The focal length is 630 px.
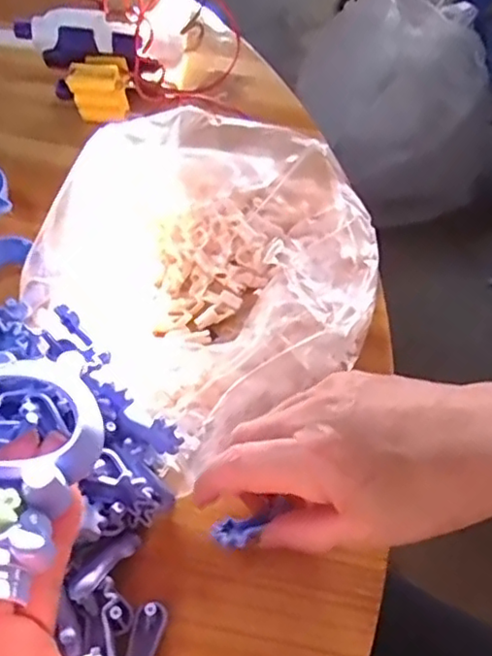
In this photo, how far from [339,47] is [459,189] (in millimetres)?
411

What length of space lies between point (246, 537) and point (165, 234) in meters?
0.194

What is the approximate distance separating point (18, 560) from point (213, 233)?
0.239 m

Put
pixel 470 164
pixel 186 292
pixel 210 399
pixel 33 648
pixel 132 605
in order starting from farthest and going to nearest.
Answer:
pixel 470 164 > pixel 186 292 > pixel 210 399 > pixel 132 605 > pixel 33 648

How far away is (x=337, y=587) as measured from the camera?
28.0 centimetres

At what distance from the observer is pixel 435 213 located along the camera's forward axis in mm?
1469

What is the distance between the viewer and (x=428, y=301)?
147.8 cm

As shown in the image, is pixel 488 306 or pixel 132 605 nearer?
pixel 132 605

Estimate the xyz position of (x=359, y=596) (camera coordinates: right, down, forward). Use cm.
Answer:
(5.1, 12.0, 27.8)

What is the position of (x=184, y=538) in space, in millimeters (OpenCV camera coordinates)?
(-29, 99, 292)

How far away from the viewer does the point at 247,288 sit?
0.385 metres

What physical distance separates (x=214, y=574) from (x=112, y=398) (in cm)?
9.5

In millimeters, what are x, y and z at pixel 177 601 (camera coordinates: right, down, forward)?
(-31, 121, 274)

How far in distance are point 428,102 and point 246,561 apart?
120.6cm

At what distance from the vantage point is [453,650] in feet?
1.621

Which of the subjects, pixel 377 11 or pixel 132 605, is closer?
pixel 132 605

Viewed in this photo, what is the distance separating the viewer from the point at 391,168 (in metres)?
1.419

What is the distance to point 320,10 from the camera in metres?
1.271

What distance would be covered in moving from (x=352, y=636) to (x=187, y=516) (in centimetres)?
9.1

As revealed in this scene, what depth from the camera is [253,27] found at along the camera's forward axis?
119.9 centimetres

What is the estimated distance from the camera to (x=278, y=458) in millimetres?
235

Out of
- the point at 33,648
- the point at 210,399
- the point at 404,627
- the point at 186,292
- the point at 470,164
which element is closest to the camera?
the point at 33,648

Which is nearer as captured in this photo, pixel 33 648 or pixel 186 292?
pixel 33 648
